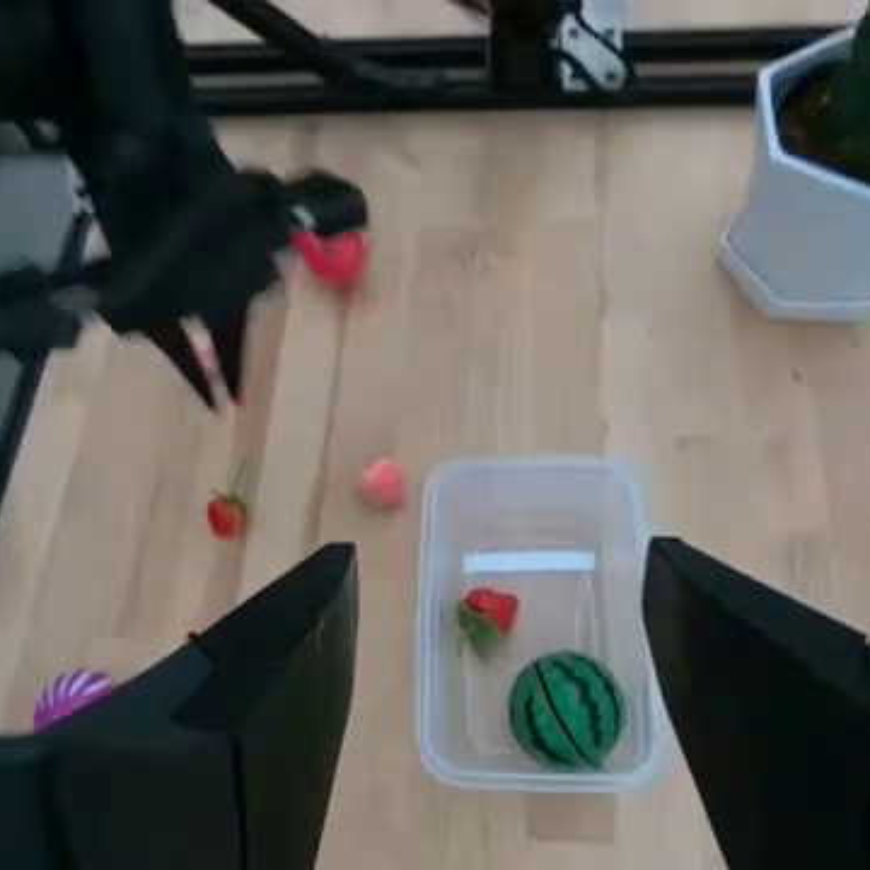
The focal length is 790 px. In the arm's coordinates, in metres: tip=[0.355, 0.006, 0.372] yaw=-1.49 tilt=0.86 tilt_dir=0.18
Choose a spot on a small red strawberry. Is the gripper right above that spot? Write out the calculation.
Small red strawberry: at (223, 508)
Spot straight below the gripper: (511, 775)
Gap right in the picture ≈ -0.179 m
Gap up in the picture ≈ 0.166 m
Picture right, in the arm's axes = (cos(yaw), sin(yaw)) = (cos(-1.49), sin(-1.49)) = (0.081, -0.997)
Picture up, in the arm's axes = (-sin(yaw), cos(yaw)) = (0.997, 0.081)
Move = gap right * picture right + gap up * picture up = -0.179 * (0.081, -0.997) + 0.166 * (0.997, 0.081) = (0.151, 0.192) m
Target = tip + move = (0.355, 0.006) + (0.151, 0.192) = (0.506, 0.198) m
Distance to move = sqrt(0.151^2 + 0.192^2) = 0.244 m
Lined up (within 0.02 m)? 0.244 >= 0.02, so no
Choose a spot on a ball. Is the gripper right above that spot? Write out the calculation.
Ball: at (78, 680)
Spot straight below the gripper: (511, 775)
Gap right in the picture ≈ -0.245 m
Gap up in the picture ≈ 0.053 m
Picture right, in the arm's axes = (cos(yaw), sin(yaw)) = (cos(-1.49), sin(-1.49)) = (0.081, -0.997)
Picture up, in the arm's axes = (-sin(yaw), cos(yaw)) = (0.997, 0.081)
Move = gap right * picture right + gap up * picture up = -0.245 * (0.081, -0.997) + 0.053 * (0.997, 0.081) = (0.033, 0.249) m
Target = tip + move = (0.355, 0.006) + (0.033, 0.249) = (0.388, 0.255) m
Distance to move = sqrt(0.033^2 + 0.249^2) = 0.251 m
Lined up (within 0.02 m)? 0.251 >= 0.02, so no
